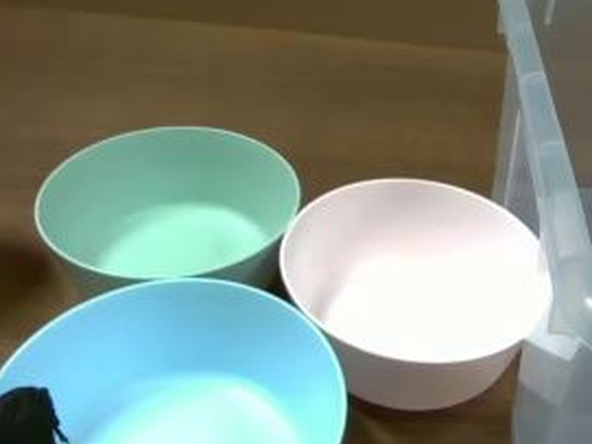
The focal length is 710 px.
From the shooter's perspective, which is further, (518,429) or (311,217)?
(311,217)

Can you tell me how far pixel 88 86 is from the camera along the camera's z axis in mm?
529

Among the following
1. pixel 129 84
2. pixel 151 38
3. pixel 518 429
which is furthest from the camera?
pixel 151 38

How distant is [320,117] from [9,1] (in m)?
0.318

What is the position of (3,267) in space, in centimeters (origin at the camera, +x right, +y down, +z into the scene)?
(-14.2, 2.2, 37.6)

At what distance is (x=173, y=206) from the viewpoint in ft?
1.354

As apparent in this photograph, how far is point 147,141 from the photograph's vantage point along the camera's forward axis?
0.410 metres

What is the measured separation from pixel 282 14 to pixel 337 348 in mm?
389

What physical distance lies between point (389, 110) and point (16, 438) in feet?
1.445

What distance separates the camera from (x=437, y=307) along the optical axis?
0.349 m

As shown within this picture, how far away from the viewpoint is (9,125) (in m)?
0.483

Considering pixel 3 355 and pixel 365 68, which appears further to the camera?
pixel 365 68

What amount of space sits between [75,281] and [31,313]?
0.036 metres

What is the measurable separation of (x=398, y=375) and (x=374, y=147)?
0.215 metres

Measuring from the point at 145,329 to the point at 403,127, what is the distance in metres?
0.256

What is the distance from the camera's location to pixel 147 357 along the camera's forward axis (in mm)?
306

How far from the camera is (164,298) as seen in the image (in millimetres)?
297

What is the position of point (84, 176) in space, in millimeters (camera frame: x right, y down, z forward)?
(-111, -25, 398)

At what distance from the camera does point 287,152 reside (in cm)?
46.1

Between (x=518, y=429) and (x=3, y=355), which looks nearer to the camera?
(x=518, y=429)

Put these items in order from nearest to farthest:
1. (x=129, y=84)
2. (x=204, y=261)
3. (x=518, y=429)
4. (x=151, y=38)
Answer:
(x=518, y=429) → (x=204, y=261) → (x=129, y=84) → (x=151, y=38)

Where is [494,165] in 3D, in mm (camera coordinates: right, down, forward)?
(131, -37, 452)

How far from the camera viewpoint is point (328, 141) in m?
0.475
